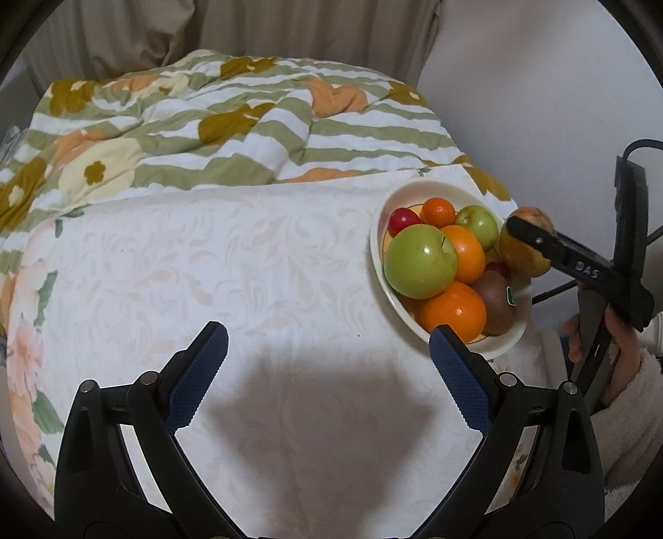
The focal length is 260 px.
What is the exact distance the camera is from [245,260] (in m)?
0.214

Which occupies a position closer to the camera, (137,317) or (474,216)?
(137,317)

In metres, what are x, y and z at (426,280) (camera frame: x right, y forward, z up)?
(0.064, 0.159, -0.017)

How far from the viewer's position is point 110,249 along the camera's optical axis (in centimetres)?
18.8

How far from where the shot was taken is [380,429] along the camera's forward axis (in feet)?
0.536

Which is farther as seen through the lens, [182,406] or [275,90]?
[275,90]

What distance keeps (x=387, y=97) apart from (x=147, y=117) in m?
0.815

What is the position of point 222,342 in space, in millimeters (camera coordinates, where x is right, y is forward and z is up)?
(-47, 101, -39)

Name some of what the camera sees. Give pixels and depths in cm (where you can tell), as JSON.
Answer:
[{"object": "striped floral duvet", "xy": [216, 125], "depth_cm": 51.9}, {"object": "big green apple", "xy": [421, 261], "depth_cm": 15.7}, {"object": "cream bowl", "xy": [379, 224], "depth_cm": 22.0}, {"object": "white wall", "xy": [539, 83]}]

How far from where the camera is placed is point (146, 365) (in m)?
0.151

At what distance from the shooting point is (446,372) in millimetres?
89

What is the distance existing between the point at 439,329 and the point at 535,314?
79.6 cm

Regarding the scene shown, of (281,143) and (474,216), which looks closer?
(474,216)

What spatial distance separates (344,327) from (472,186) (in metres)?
0.273

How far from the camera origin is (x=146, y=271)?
0.189 meters

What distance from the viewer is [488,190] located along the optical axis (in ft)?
1.544

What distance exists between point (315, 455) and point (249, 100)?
78.6cm

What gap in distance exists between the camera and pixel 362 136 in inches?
25.53
